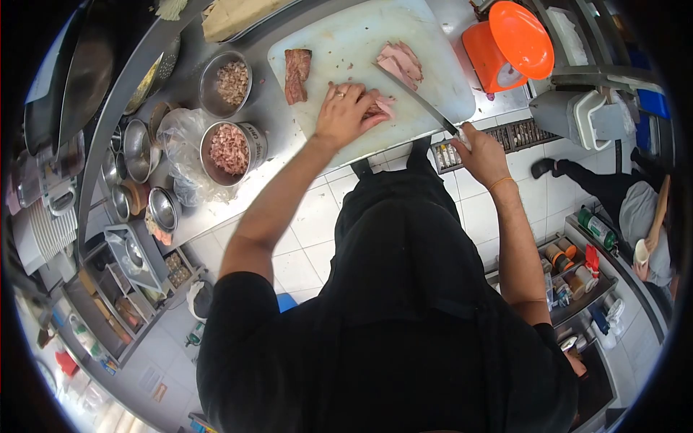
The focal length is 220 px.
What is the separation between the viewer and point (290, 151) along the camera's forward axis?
52.6cm

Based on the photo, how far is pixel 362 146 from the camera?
18.50 inches

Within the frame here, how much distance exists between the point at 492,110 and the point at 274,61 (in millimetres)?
529

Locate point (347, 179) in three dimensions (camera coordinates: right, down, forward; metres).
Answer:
(0.015, -0.252, 1.400)

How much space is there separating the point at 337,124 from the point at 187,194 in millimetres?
496

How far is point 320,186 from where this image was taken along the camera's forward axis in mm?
1454

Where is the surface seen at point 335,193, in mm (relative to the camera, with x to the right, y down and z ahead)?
(-62, -167, 1454)

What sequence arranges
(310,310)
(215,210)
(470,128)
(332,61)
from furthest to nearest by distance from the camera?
(215,210), (332,61), (470,128), (310,310)

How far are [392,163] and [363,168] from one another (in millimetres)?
187

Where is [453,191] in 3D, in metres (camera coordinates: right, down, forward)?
(0.714, -0.184, 1.331)

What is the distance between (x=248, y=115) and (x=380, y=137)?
0.347 m

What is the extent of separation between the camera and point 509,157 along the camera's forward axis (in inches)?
47.09

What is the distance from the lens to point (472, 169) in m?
0.357

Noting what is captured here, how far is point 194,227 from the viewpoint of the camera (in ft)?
2.251

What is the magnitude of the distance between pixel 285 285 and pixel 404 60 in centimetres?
191.4

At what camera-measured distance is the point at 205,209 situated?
2.109 feet

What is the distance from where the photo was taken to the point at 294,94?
16.06 inches

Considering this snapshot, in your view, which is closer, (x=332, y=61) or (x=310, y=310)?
(x=310, y=310)

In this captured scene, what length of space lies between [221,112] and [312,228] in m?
1.150

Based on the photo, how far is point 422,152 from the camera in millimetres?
1157

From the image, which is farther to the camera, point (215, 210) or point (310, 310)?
point (215, 210)

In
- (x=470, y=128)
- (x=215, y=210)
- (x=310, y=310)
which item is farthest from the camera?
(x=215, y=210)
